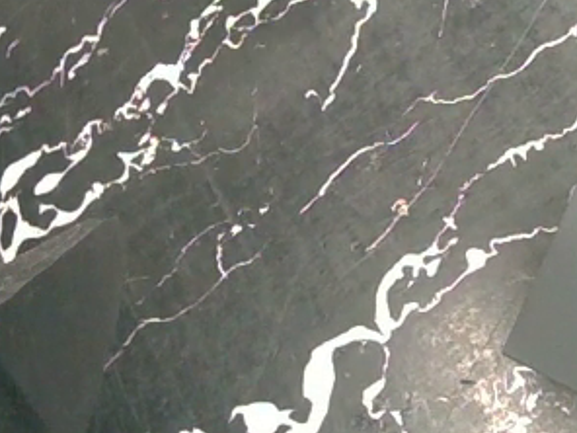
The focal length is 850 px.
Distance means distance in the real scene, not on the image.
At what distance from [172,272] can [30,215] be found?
0.079 meters

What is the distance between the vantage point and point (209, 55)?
339 mm

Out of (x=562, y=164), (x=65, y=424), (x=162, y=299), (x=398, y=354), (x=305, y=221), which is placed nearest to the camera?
(x=65, y=424)

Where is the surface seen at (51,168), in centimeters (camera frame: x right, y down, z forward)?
(-10.0, -2.1, 37.2)

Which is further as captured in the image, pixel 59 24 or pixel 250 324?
pixel 59 24

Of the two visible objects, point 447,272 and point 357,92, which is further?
point 357,92

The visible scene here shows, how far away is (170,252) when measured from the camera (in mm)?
338

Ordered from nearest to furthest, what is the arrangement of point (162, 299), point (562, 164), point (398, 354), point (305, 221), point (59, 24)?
point (562, 164) < point (398, 354) < point (305, 221) < point (162, 299) < point (59, 24)

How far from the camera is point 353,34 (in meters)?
0.309

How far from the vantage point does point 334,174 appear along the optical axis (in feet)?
1.009

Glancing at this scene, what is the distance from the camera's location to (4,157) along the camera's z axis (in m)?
0.386

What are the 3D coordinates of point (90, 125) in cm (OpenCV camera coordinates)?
(-8.3, -3.9, 36.4)

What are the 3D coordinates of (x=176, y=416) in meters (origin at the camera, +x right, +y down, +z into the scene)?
(-0.041, 0.073, 0.329)

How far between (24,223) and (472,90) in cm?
20.3

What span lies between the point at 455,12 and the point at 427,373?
125 millimetres

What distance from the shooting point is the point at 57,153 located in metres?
0.371

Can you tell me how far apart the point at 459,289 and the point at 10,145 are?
0.214 m

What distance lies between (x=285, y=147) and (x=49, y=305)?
20.4 cm

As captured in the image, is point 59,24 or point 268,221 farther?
point 59,24

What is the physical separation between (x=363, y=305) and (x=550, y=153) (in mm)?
83

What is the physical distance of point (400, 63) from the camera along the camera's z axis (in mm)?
299

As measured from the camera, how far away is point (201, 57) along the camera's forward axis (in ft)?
1.119

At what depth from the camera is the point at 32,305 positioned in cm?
11.5
